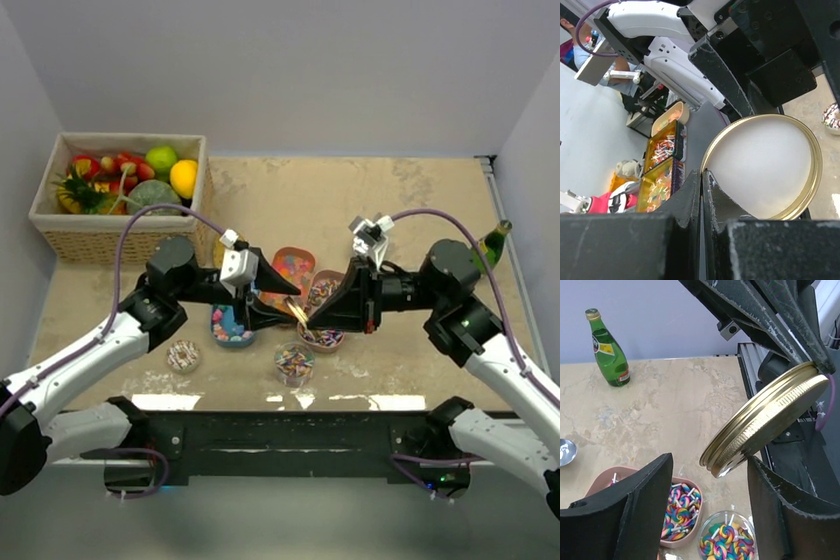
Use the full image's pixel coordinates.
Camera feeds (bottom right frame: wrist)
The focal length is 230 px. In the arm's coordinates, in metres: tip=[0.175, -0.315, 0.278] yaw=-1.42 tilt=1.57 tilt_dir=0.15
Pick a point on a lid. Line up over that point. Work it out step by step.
Lid: at (765, 424)
Where the gripper would land: (719, 546)
Offset right in the image ~ 0.027 m
Offset up in the image ~ -0.019 m, ignoring height (the point only appears above the landing spot because of the viewpoint)
Image right, in the arm's axes = (cos(yaw), sin(yaw)) = (cos(-1.42), sin(-1.42)) = (0.150, -0.989)
Image up, in the arm's axes = (-sin(yaw), cos(yaw)) = (0.989, 0.150)
Move = offset right * image right + offset up * image up = 0.027 * (0.150, -0.989) + (-0.019) * (0.989, 0.150) = (-0.015, -0.030) m
Target = tip + move = (0.175, -0.315) + (-0.015, -0.030) = (0.160, -0.345) m
Length of the move = sqrt((-0.015)**2 + (-0.030)**2) = 0.034 m
Lined up to begin with (within 0.02 m)? 0.034 >= 0.02, so no
